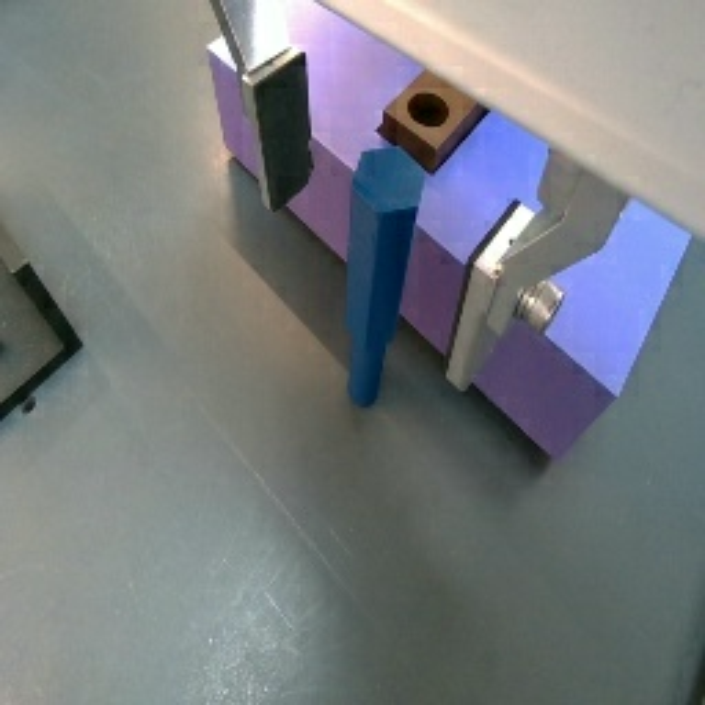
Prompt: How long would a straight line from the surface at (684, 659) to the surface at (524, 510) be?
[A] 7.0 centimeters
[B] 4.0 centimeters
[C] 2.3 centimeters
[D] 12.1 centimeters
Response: A

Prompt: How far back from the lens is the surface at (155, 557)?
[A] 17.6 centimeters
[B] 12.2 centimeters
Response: A

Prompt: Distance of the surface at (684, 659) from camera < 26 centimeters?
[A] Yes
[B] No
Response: A

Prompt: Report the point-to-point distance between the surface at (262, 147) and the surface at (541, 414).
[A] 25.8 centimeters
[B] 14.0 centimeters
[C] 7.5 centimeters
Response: B

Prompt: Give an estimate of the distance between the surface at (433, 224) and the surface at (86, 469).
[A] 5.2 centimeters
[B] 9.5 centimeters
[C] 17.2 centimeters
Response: C

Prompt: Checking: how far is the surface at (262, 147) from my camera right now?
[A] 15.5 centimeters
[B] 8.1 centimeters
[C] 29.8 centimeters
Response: A

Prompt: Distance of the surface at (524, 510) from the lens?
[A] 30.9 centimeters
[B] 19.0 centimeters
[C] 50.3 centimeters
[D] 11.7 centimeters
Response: B

